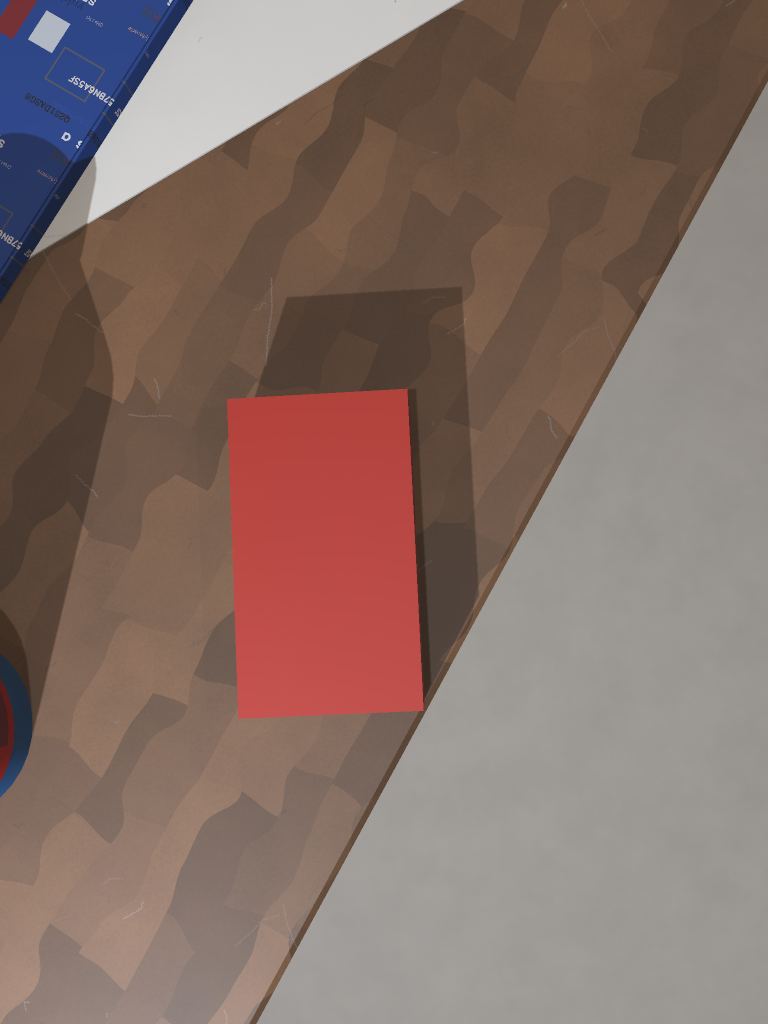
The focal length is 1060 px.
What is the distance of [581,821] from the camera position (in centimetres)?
122.2

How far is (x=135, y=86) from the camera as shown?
1.149ft

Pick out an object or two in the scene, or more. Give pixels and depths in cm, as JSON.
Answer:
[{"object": "block", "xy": [325, 555], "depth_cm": 30.3}]

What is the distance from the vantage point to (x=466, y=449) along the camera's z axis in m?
0.34

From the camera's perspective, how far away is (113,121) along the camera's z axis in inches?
13.77

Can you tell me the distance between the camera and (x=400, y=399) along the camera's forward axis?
30.6 cm

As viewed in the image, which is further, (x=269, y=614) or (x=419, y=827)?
(x=419, y=827)

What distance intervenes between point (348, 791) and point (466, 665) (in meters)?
0.93

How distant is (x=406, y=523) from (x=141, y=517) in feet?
0.30

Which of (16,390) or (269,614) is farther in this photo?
(16,390)

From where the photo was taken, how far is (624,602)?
1.24 meters

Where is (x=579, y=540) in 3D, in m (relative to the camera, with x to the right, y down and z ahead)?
(0.230, 0.034, 1.250)

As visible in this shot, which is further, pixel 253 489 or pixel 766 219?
pixel 766 219

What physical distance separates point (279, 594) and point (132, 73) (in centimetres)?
17.9

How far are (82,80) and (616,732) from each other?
1.04 meters

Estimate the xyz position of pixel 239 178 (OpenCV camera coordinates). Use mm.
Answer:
(-47, -110, 349)

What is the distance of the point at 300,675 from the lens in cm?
30.0

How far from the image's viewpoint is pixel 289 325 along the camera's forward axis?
0.34m
